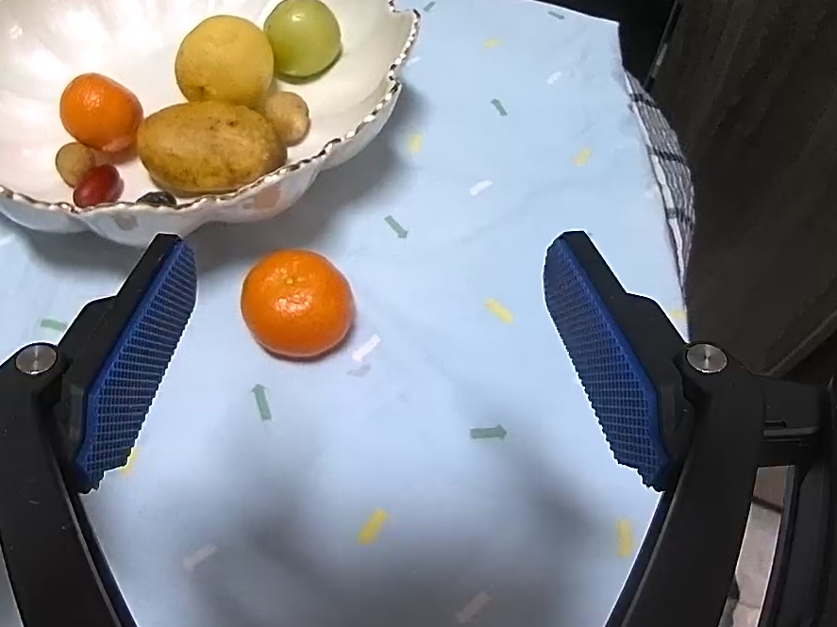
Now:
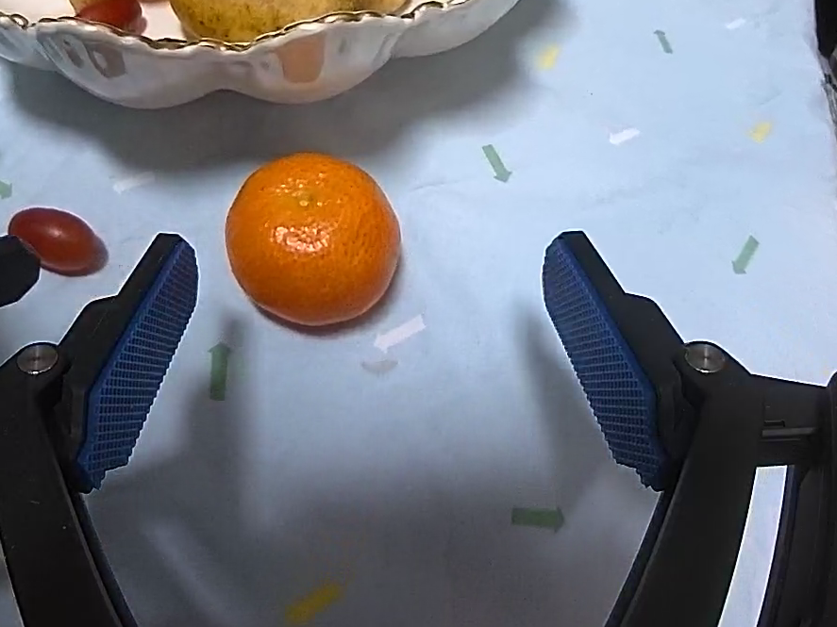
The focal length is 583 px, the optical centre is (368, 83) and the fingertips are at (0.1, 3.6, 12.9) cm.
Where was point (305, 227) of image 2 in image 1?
[296, 295]
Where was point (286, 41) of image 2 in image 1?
[259, 190]
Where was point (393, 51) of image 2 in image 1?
[317, 174]
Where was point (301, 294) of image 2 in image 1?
[302, 336]
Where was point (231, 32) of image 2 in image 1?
[198, 180]
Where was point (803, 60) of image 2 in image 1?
[611, 93]
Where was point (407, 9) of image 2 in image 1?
[317, 144]
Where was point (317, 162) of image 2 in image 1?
[288, 255]
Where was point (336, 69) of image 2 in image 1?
[287, 197]
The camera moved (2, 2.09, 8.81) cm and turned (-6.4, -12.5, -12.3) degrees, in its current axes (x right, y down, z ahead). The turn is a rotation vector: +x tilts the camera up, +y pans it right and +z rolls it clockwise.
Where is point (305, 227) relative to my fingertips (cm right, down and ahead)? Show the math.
In image 1: (296, 295)
Lens distortion: too large to triangulate
Depth: about 13.3 cm
Right of the camera = (x - centre x) * depth / focal length = (305 - 368) * 13.3 / 583 = -1.4 cm
Down from the camera = (y - centre y) * depth / focal length = (227 - 83) * 13.3 / 583 = 3.3 cm
Offset = (right, down, depth) - fingertips = (-1.4, 3.3, 13.3) - (0.1, 3.6, 12.9) = (-1.5, -0.3, 0.4) cm
Between the fingers? yes
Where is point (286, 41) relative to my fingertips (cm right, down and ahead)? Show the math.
In image 1: (259, 190)
Lens distortion: small
With the camera's turn undone = (259, 190) rotated by (6.4, 12.5, 12.3) degrees = (374, 111)
Disparity in x = 374 - 286 = 88 px
Pixels from centre = 374 - 368 = 6 px
Depth = (focal length * move right - pixels from centre * move ahead) / disparity = (583 * 2 - 6 * 8.81) / 88 = (1166 - 52.86) / 88 = 1113.14 / 88 = 12.6 cm
Right of the camera = (x - centre x) * depth / focal length = (286 - 368) * 12.6 / 583 = -1.8 cm
Down from the camera = (y - centre y) * depth / focal length = (41 - 83) * 12.6 / 583 = -0.9 cm
Offset = (right, down, depth) - fingertips = (-1.8, -0.9, 12.6) - (0.1, 3.6, 12.9) = (-1.9, -4.5, -0.3) cm
Between the fingers? no
